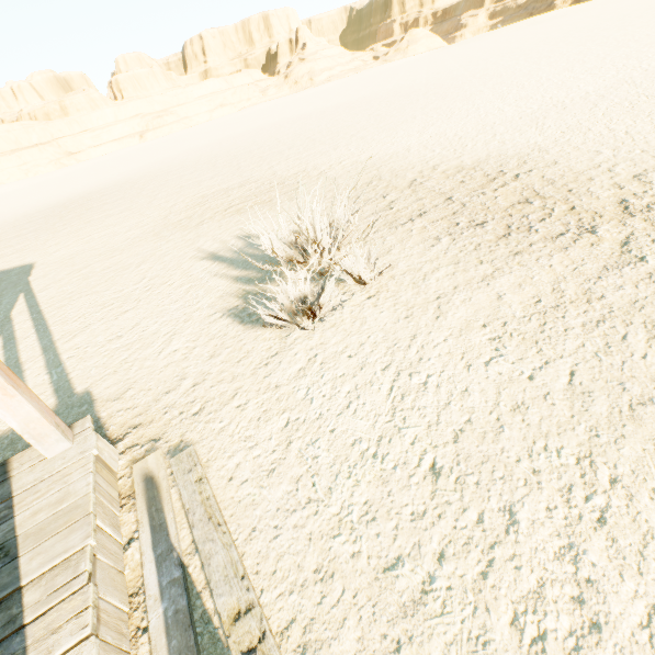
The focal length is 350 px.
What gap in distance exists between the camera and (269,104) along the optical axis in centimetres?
6765

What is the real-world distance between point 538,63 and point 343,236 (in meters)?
20.1

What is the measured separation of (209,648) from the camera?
5.87 ft

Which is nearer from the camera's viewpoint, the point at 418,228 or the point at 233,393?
the point at 233,393

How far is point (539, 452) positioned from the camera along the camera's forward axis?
2188 mm

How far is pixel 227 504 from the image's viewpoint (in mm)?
2414

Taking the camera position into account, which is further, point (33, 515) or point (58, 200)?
point (58, 200)

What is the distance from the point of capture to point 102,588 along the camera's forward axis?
1.92 m

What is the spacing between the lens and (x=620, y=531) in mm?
1779

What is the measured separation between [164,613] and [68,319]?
5.48 metres

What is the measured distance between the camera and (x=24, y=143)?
68013mm

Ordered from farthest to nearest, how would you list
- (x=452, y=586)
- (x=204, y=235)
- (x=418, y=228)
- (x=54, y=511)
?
(x=204, y=235) > (x=418, y=228) > (x=54, y=511) > (x=452, y=586)

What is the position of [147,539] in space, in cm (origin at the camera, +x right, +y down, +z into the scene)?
(-119, 140, 230)

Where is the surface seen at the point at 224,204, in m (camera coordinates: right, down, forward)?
(-2.90, -3.45, 9.82)

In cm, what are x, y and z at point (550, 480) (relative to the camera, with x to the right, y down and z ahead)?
(129, 88, 205)

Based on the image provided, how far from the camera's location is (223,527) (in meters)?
2.23

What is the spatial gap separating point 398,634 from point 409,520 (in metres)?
0.53

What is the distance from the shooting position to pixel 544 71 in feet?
48.0

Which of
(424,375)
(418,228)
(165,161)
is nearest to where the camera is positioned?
(424,375)

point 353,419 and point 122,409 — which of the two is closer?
point 353,419

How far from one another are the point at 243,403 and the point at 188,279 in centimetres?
355

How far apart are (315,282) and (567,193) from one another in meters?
3.78

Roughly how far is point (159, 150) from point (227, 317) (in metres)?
44.6
